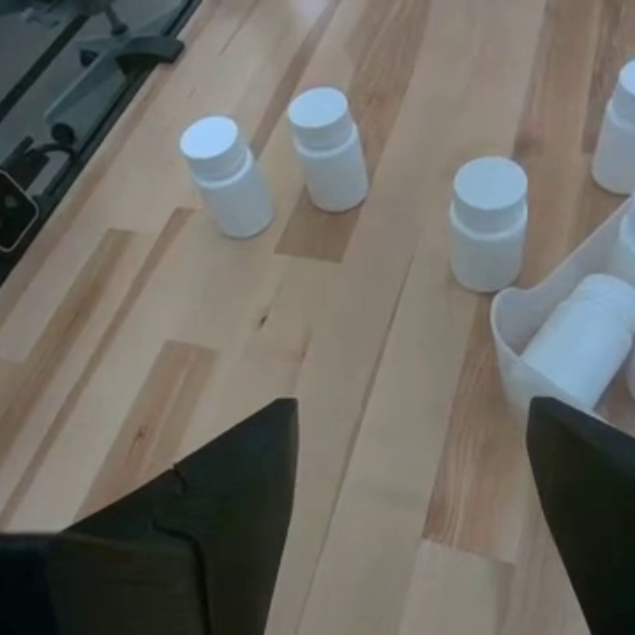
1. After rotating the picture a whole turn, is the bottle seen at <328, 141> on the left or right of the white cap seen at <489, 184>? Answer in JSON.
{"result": "left"}
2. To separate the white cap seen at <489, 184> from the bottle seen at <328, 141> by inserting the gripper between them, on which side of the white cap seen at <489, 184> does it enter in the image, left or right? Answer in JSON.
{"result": "left"}
